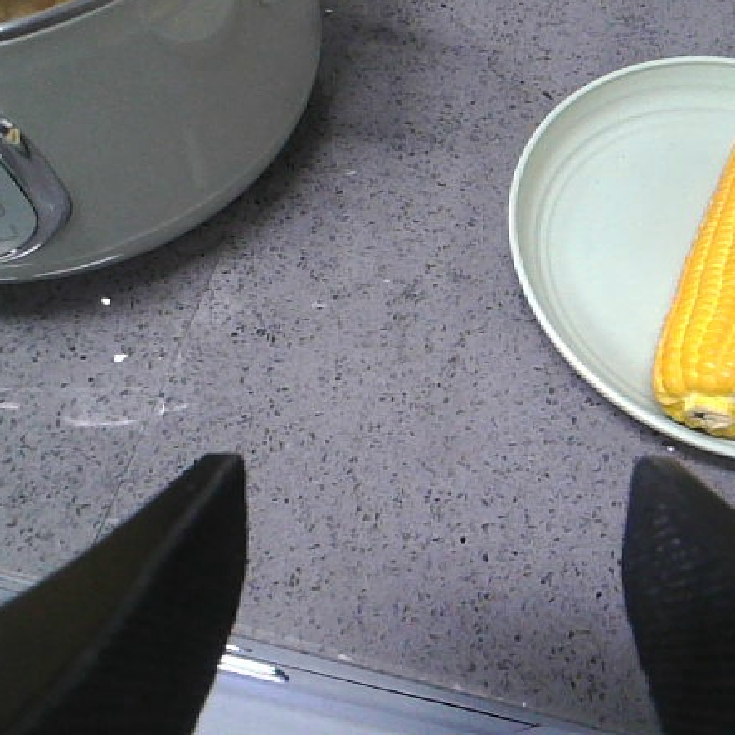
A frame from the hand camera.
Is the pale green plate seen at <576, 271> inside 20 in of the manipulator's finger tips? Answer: yes
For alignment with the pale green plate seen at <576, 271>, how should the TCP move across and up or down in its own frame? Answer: right: 2.3 in / down: 1.5 in
